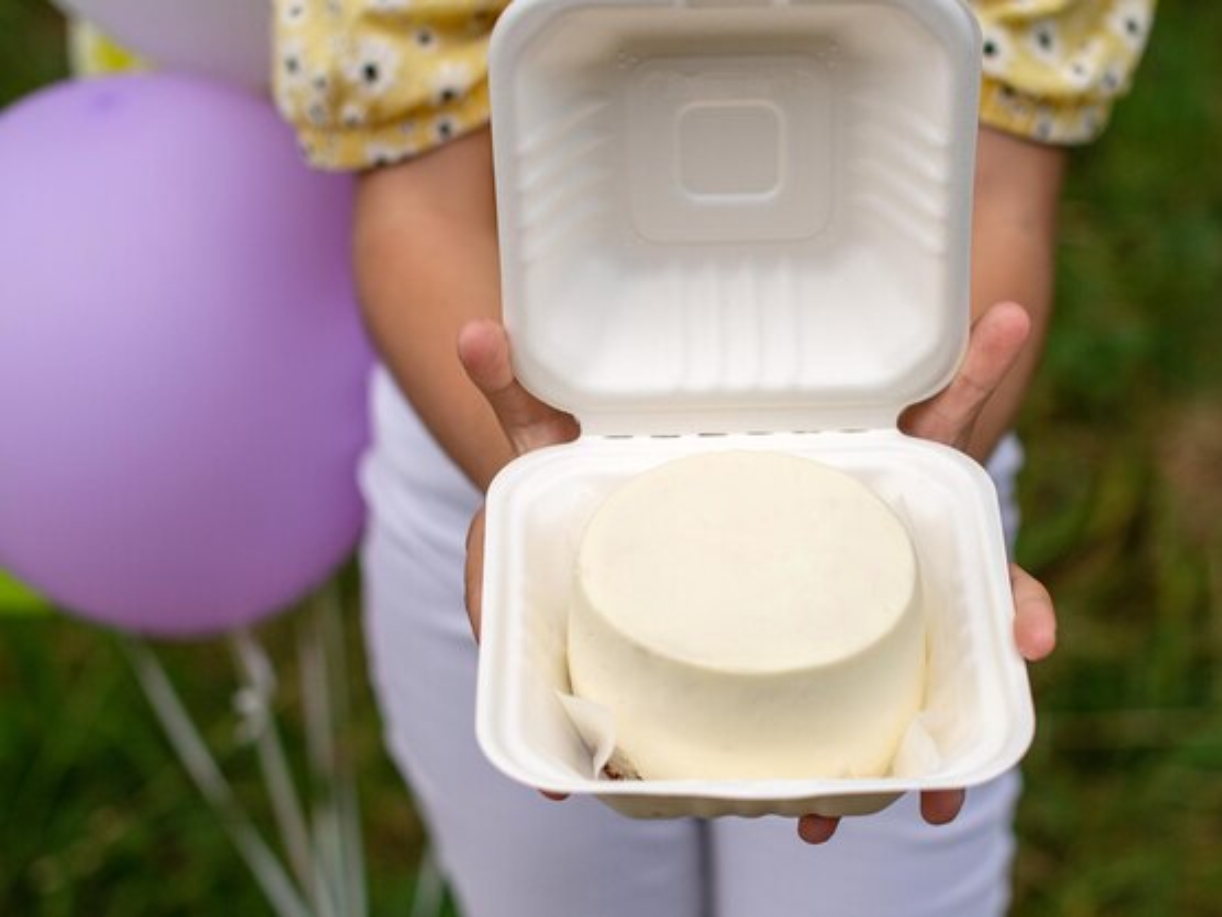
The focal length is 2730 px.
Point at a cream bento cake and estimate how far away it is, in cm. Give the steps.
Pixel: (748, 623)
Opposite edges: (576, 570), (924, 671)
Span in pixels = √((924 - 576)² + (671 - 570)²) = 362 px
Real span ≈ 10.0 cm
Distance from the camera = focal length × real span / span in pixels = 2730 × 10.0 / 362 = 75.4 cm
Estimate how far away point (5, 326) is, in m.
0.94
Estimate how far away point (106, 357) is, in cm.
94.9
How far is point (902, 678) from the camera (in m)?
0.76
